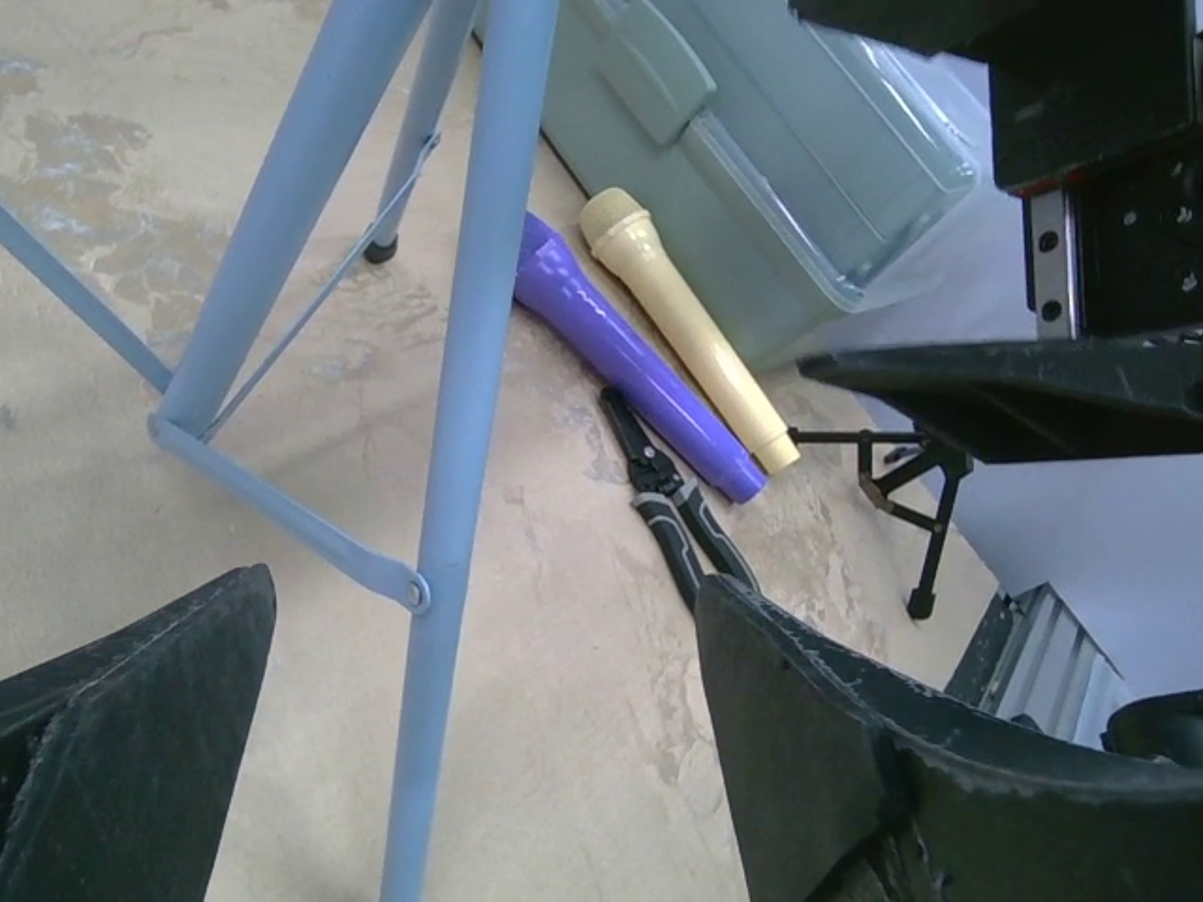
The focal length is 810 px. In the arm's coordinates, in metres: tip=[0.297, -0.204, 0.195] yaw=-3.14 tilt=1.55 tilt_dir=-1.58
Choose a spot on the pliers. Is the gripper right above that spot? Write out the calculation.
Pliers: pixel (670, 502)
Spot straight below the gripper: (220, 836)
Offset right in the image ≈ 0.217 m
Offset up in the image ≈ 0.222 m
Image right, in the arm's axes = (cos(yaw), sin(yaw)) = (cos(-3.14), sin(-3.14)) = (-1.000, -0.002)
Image up, in the arm's axes = (-sin(yaw), cos(yaw)) = (0.002, -1.000)
Move = offset right × image right + offset up × image up = 0.217 × (-1.000, -0.002) + 0.222 × (0.002, -1.000) = (-0.217, -0.222) m
Target = tip + move = (0.297, -0.204) + (-0.217, -0.222) = (0.080, -0.426) m
Length of the move = √((-0.217)² + (-0.222)²) = 0.310 m
Lined up (within 0.02 m)? 0.310 ≥ 0.02, so no
